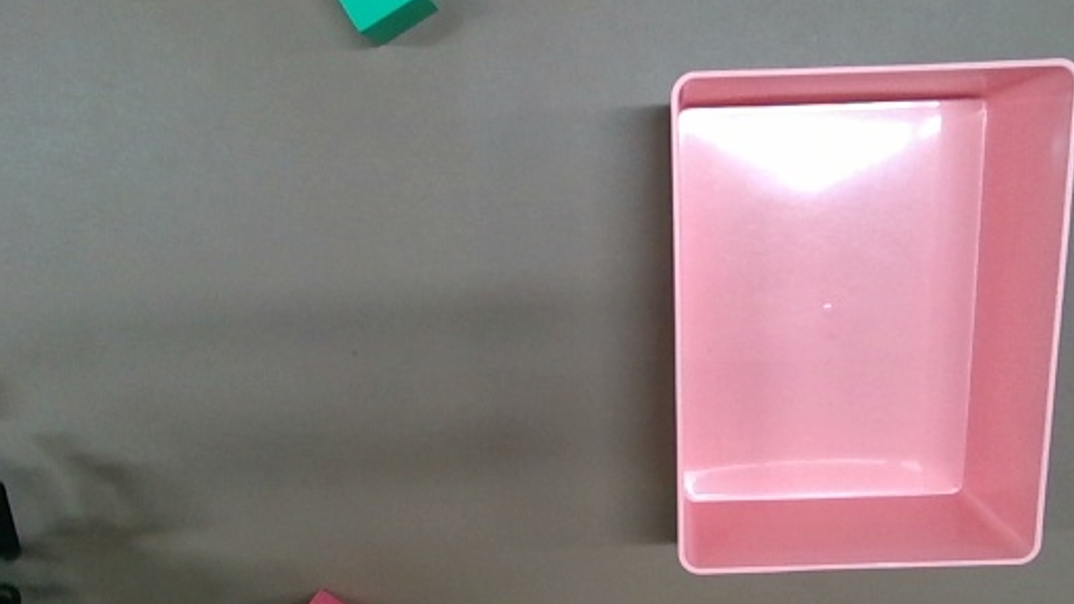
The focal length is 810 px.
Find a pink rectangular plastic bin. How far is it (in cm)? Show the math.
Position in the image: (871, 214)
Endpoints: (676, 319), (1058, 314)
Span in pixels = √((1058 − 676)² + (319 − 314)²) = 382 px
Actual span ≈ 25.2 cm
Distance = focal length × actual span ÷ span in pixels = 810 × 25.2 ÷ 382 = 53.4 cm
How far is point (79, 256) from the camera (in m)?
0.599
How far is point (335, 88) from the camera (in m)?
0.568
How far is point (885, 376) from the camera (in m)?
0.607
